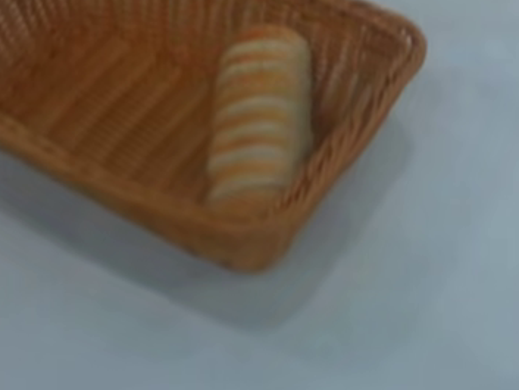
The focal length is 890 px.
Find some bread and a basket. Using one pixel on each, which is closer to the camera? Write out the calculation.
Bread: at (260, 127), depth ≈ 52.9 cm
Basket: at (68, 39), depth ≈ 64.2 cm
Compare the depths: 52.9 < 64.2
Answer: bread
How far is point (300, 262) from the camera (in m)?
0.54
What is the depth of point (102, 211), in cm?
56.6
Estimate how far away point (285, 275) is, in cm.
53.8
